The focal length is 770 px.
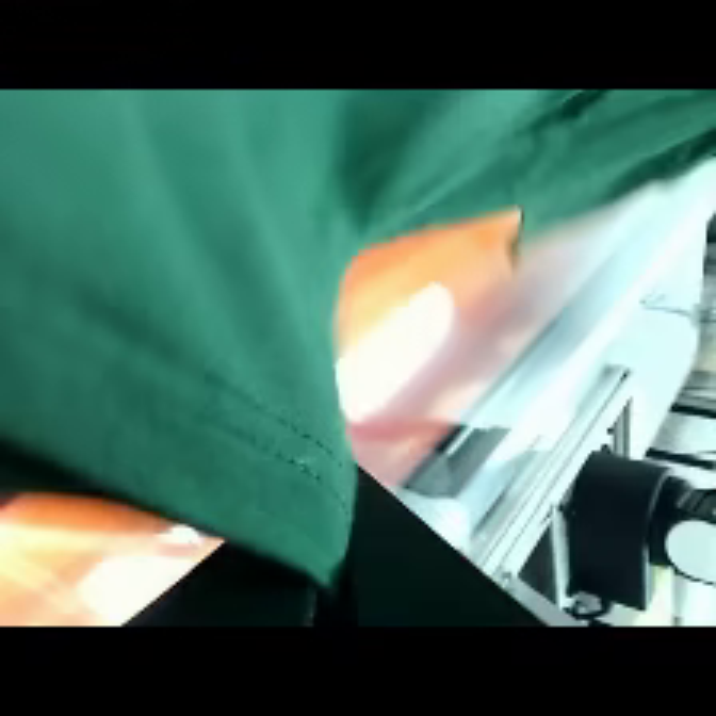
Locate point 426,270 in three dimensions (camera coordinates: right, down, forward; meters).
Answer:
(0.059, -0.064, 0.489)

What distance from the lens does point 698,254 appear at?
3.302ft

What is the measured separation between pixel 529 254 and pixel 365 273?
228 millimetres

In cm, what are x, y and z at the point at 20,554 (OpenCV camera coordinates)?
(-11.5, 6.8, 28.2)

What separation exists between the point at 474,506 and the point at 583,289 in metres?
0.26

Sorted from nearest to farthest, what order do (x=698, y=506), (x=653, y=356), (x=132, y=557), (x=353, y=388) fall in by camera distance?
(x=132, y=557) < (x=353, y=388) < (x=698, y=506) < (x=653, y=356)

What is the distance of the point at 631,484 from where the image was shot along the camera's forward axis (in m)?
0.69

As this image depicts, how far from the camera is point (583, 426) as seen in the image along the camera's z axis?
0.76 meters

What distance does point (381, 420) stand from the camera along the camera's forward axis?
0.49m

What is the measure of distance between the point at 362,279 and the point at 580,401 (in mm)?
417

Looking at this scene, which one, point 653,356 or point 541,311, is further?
point 653,356

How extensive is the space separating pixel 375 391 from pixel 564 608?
1.370 ft

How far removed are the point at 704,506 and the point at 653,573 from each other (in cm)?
9.3

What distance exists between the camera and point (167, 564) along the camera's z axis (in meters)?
0.34

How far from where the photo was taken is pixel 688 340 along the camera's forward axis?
1.06 m

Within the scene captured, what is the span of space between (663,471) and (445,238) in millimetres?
343

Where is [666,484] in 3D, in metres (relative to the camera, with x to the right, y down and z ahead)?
(0.296, 0.102, 0.684)

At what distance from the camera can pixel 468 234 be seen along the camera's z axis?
0.52 meters

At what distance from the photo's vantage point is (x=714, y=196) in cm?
99.3

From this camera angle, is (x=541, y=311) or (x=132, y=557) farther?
(x=541, y=311)

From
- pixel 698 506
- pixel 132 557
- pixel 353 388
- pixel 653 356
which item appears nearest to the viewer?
pixel 132 557

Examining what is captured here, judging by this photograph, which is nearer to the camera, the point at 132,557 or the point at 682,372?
the point at 132,557

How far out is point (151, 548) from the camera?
33.1cm
